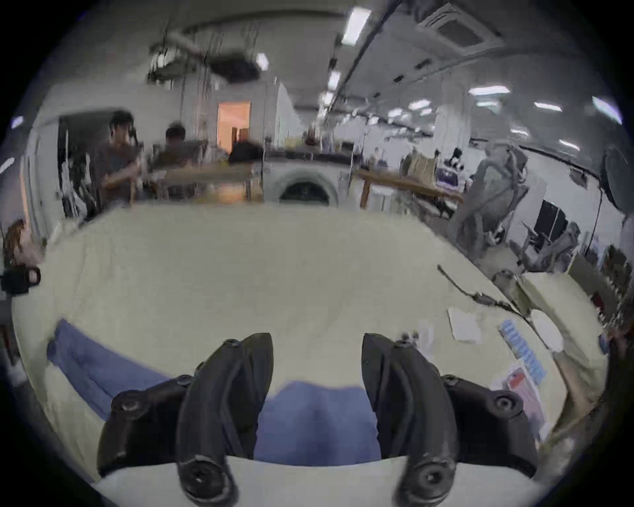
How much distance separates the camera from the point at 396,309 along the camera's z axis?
1.148 ft

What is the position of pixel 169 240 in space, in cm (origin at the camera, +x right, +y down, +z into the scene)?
(-49.4, -4.4, 50.1)

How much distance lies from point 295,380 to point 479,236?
3.720 ft

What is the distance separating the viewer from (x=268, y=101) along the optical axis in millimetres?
4370

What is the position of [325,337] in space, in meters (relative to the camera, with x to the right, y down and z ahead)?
(0.014, 0.137, 0.287)

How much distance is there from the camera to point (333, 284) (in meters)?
0.409

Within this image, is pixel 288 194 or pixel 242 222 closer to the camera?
pixel 242 222

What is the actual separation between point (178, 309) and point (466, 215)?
1.248 m

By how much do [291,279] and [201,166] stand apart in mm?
1157

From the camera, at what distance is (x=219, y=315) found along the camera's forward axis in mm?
298

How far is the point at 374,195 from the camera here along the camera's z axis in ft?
7.478

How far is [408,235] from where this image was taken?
715 millimetres

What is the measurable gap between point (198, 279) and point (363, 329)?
364 millimetres

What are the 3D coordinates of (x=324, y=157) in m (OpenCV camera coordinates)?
(0.046, -0.619, 1.109)

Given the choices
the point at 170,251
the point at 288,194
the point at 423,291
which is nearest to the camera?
the point at 423,291

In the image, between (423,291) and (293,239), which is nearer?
(423,291)

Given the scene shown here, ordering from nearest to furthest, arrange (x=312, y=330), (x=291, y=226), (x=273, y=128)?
(x=312, y=330) → (x=291, y=226) → (x=273, y=128)

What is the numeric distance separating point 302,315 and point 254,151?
111.3cm

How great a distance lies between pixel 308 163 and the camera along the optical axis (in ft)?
3.670

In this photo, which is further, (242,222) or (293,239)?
(242,222)

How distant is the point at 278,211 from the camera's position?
82.4 cm

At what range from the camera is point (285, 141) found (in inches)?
247.98

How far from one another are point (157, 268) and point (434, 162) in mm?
1667
